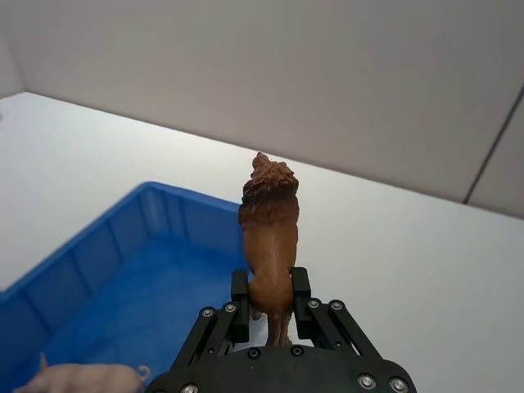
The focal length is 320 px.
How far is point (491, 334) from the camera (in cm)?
31.2
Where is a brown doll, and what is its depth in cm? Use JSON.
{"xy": [268, 212], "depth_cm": 16.8}
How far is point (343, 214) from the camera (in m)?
0.451
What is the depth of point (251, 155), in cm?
57.2
